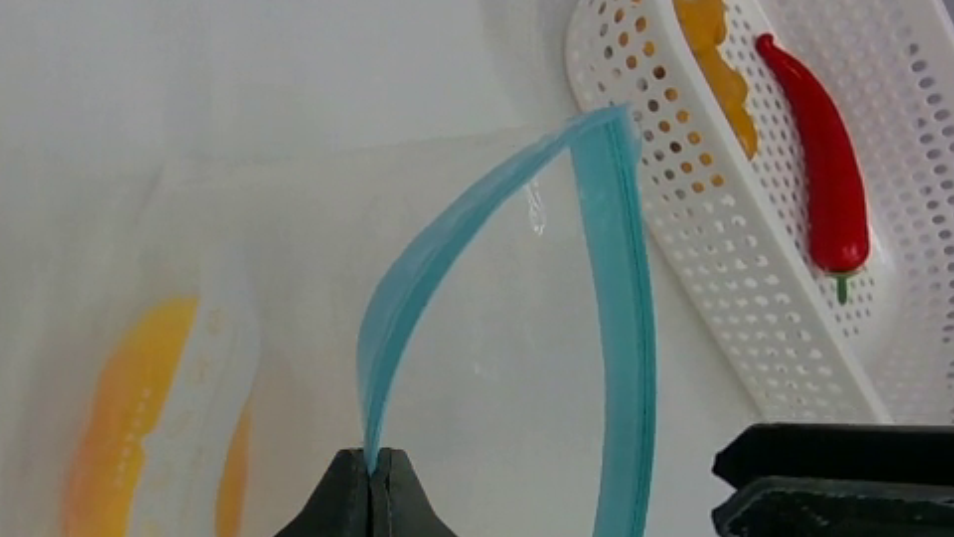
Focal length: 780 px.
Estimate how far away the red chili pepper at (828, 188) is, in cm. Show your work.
Real size: about 14.4 cm
Opposite edges: (795, 59), (851, 274)
Apparent size = sqrt((851 - 795)^2 + (274 - 59)^2) = 222 px
Distance from the camera = focal length * real size / apparent size = 780 * 14.4 / 222 = 50.6 cm
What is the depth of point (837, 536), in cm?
11.7
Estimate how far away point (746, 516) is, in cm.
12.2
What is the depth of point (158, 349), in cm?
29.6
